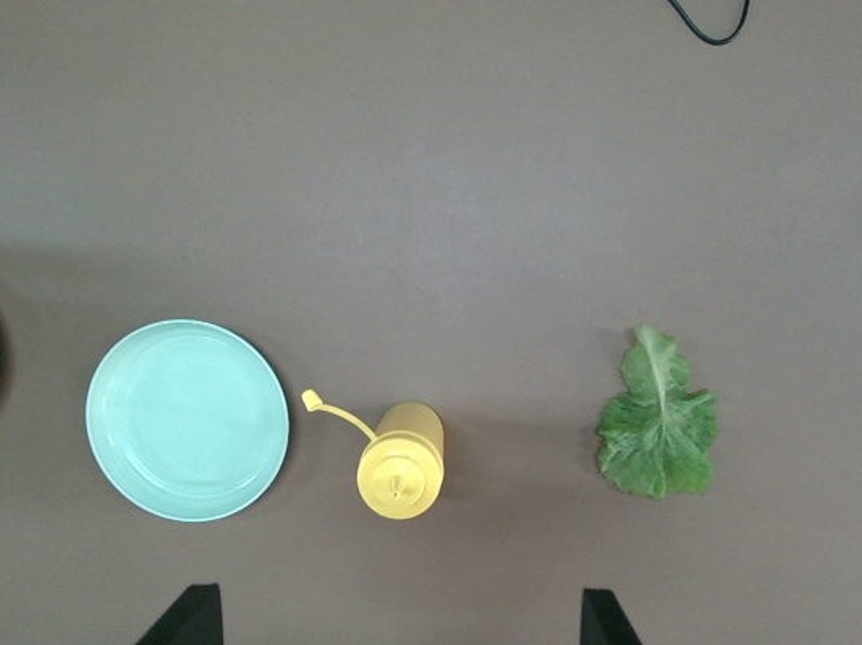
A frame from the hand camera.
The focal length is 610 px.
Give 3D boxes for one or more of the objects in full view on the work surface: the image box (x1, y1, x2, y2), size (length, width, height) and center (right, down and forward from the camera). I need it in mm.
1. yellow sauce bottle: [302, 389, 444, 520], [115, 64, 169], [-44, 97, 518] mm
2. green lettuce leaf: [596, 326, 718, 500], [160, 110, 24], [222, 89, 576] mm
3. turquoise plate: [85, 319, 289, 522], [193, 191, 21], [-237, 97, 602] mm

